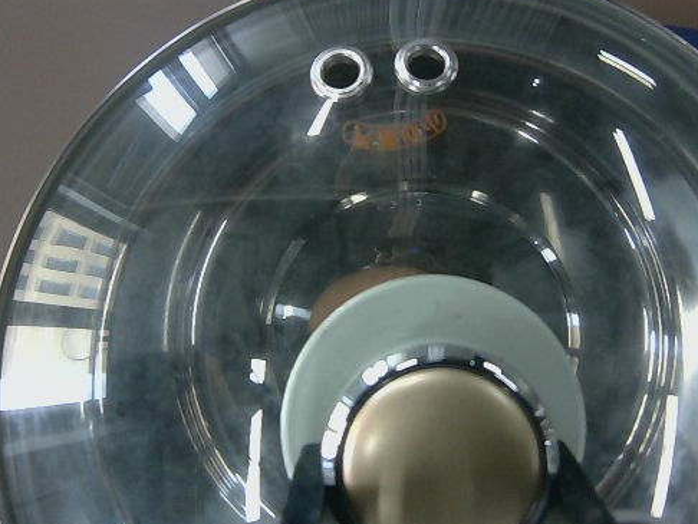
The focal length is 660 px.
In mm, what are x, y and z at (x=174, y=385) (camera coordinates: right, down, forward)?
(-56, 40, 221)

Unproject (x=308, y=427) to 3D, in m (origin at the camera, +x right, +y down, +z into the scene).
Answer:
(-0.009, 0.037, 0.152)

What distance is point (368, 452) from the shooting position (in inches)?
4.99

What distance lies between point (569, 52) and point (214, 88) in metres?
0.103

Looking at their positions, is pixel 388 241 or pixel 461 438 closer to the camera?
pixel 461 438

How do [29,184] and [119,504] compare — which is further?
[29,184]

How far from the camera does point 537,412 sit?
12.7 centimetres

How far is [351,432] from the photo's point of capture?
0.129 meters

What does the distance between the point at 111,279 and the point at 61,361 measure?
0.088 feet

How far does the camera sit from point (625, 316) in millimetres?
222

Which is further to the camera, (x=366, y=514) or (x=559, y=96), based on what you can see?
(x=559, y=96)

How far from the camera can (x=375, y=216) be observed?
0.245m

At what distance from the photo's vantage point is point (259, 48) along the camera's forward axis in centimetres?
19.0

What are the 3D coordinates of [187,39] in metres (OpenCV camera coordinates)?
(-0.044, -0.061, 0.183)

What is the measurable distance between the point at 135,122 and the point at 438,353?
0.369 ft

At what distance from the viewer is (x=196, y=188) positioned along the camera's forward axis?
8.32 inches

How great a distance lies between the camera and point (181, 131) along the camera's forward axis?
0.651ft

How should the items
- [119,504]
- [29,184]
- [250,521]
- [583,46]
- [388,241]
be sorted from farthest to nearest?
[29,184]
[388,241]
[250,521]
[119,504]
[583,46]

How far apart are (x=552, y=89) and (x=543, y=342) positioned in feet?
0.289

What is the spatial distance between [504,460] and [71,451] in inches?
5.20

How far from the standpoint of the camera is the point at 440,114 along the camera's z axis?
21.3 centimetres

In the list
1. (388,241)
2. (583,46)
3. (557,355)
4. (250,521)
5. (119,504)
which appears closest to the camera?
(557,355)

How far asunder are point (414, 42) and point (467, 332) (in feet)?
0.306
